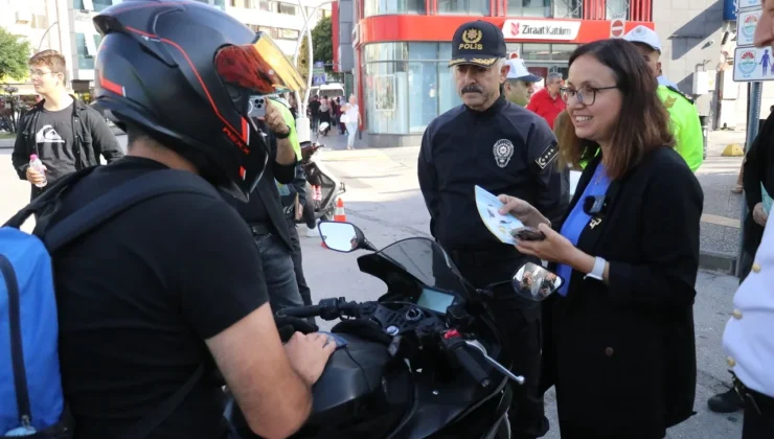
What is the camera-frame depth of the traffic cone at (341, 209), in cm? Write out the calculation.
Opposite edges: (338, 197), (342, 222)
Actual size across the line of sight ≈ 30.9 cm
Apparent size = sqrt((342 - 338)^2 + (222 - 197)^2) = 25 px
Focal length ≈ 640 px
Distance from the camera = focal length * actual size / apparent size = 640 * 30.9 / 25 = 791.0 cm
